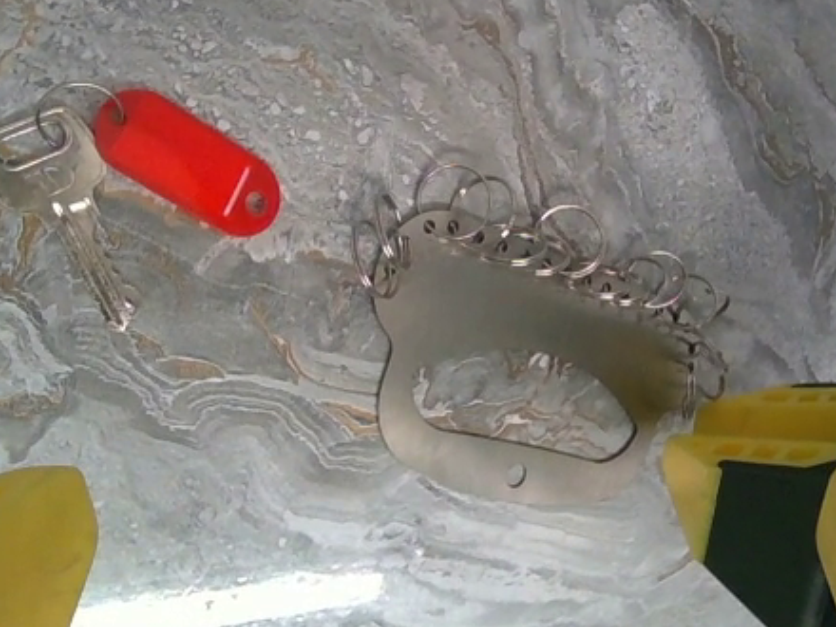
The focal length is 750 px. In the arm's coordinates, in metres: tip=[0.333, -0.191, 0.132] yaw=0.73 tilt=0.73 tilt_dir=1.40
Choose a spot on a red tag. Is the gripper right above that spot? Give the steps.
Red tag: pixel (151, 141)
Going straight down, the gripper lands at: (192, 359)
Gap right in the image ≈ -0.011 m
Gap up in the image ≈ 0.054 m
Image right, in the arm's axes = (cos(yaw), sin(yaw)) = (cos(0.73), sin(0.73)) = (0.745, 0.667)
Image up, in the arm's axes = (-sin(yaw), cos(yaw)) = (-0.667, 0.745)
Move = gap right × image right + gap up × image up = -0.011 × (0.745, 0.667) + 0.054 × (-0.667, 0.745) = (-0.044, 0.033) m
Target = tip + move = (0.333, -0.191) + (-0.044, 0.033) = (0.289, -0.158) m
Length of the move = √((-0.044)² + 0.033²) = 0.055 m
Lined up (within 0.02 m)? 0.055 ≥ 0.02, so no
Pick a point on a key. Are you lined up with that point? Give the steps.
Key: pixel (44, 181)
Going straight down, the gripper lands at: (192, 359)
Gap right in the image ≈ -0.033 m
Gap up in the image ≈ 0.044 m
Image right, in the arm's axes = (cos(yaw), sin(yaw)) = (cos(0.73), sin(0.73)) = (0.745, 0.667)
Image up, in the arm's axes = (-sin(yaw), cos(yaw)) = (-0.667, 0.745)
Move = gap right × image right + gap up × image up = -0.033 × (0.745, 0.667) + 0.044 × (-0.667, 0.745) = (-0.054, 0.011) m
Target = tip + move = (0.333, -0.191) + (-0.054, 0.011) = (0.279, -0.180) m
Length of the move = √((-0.054)² + 0.011²) = 0.055 m
Lined up (within 0.02 m)? 0.055 ≥ 0.02, so no
